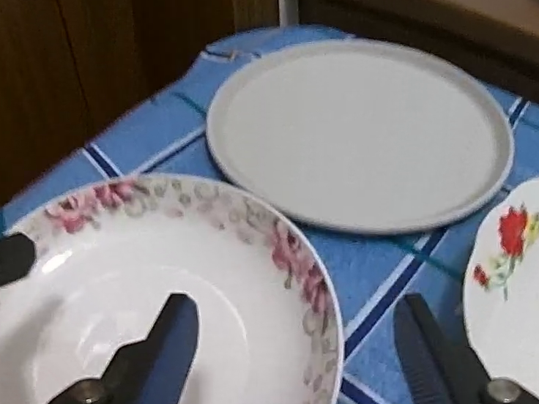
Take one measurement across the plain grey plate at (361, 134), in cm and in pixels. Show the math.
Actual size ~ 20.2 cm
Opposite edges: (207, 112), (513, 161)
Size in pixels = sqrt((513 - 207)**2 + (161 - 112)**2) = 310 px
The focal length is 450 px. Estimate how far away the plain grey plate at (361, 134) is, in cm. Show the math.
Distance from the camera = focal length * actual size / size in pixels = 450 * 20.2 / 310 = 29.3 cm
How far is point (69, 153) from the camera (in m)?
0.586
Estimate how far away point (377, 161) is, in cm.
26.9
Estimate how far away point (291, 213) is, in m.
0.228
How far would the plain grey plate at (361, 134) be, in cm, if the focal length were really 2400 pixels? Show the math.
Distance from the camera = focal length * actual size / size in pixels = 2400 * 20.2 / 310 = 156.4 cm
